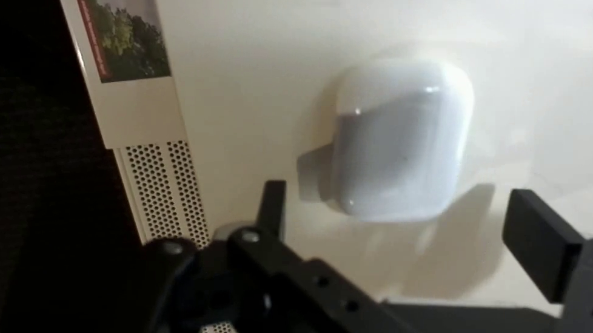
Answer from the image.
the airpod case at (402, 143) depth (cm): 15
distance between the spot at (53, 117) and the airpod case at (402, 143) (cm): 96
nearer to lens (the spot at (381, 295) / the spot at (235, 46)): spot at (235, 46)
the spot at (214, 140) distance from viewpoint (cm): 16
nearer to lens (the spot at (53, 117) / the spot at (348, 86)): spot at (348, 86)
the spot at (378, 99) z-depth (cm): 14
